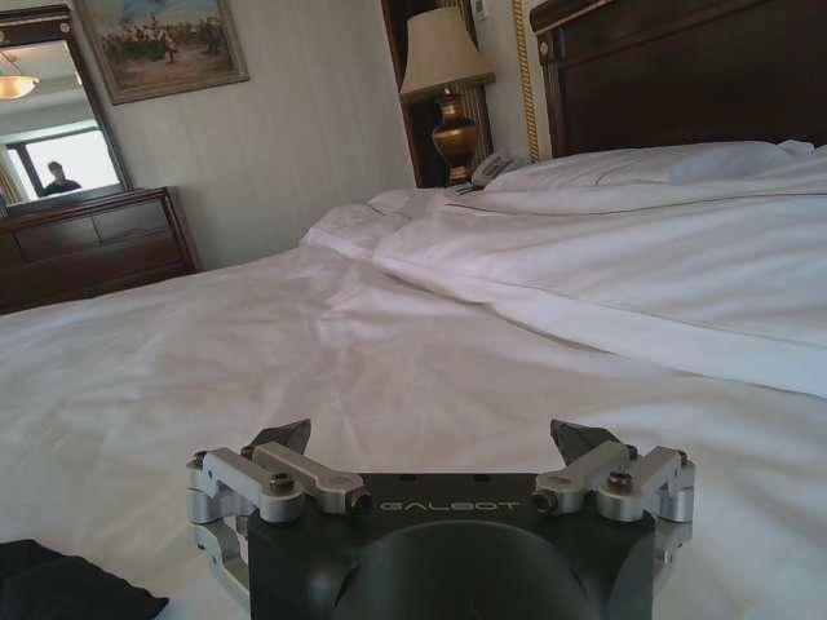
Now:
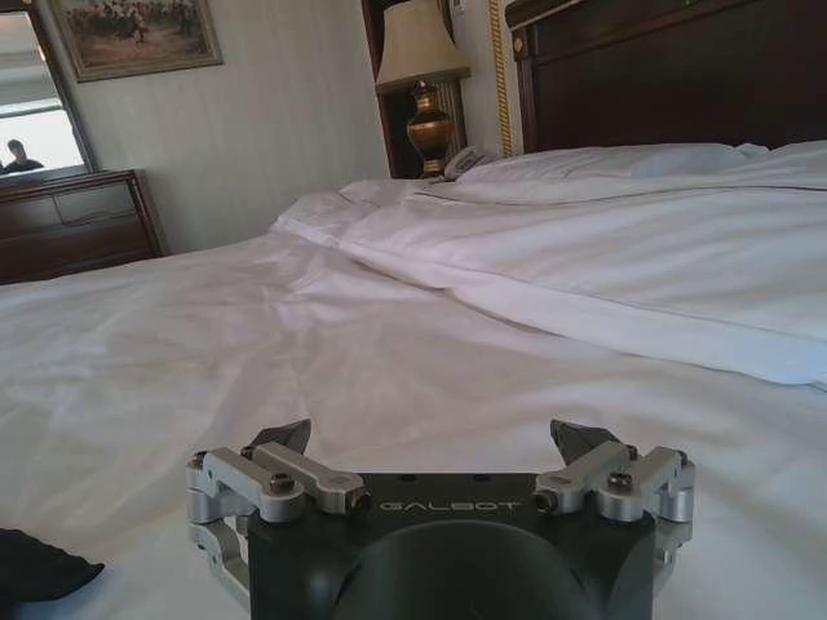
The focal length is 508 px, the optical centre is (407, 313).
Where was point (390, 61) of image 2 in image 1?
[415, 70]
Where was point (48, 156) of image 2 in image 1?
[85, 177]
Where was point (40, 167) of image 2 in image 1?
[78, 187]
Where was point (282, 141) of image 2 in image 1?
[308, 153]
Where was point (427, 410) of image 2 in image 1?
[477, 432]
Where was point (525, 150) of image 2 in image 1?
[553, 154]
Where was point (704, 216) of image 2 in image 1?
[761, 227]
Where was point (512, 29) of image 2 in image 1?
[537, 33]
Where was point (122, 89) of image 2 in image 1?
[154, 110]
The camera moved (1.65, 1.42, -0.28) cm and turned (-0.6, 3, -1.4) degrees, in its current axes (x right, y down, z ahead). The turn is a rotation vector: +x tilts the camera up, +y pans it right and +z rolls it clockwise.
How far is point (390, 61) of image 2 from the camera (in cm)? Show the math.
Match in image 1: (415, 70)
Lens distortion: small
Corrected for the turn = (415, 70) rotated by (0.6, -3, 1.4) degrees = (394, 63)
Shift in x = 394 - 390 = 4 px, too small to triangulate
Depth ≈ 211.9 cm
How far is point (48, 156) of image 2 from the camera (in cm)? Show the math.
Match in image 1: (85, 177)
Lens distortion: small
Corrected for the turn = (85, 177) rotated by (0.6, -3, 1.4) degrees = (49, 158)
Shift in y = 158 - 156 = 2 px, too small to triangulate
Depth ≈ 280.0 cm
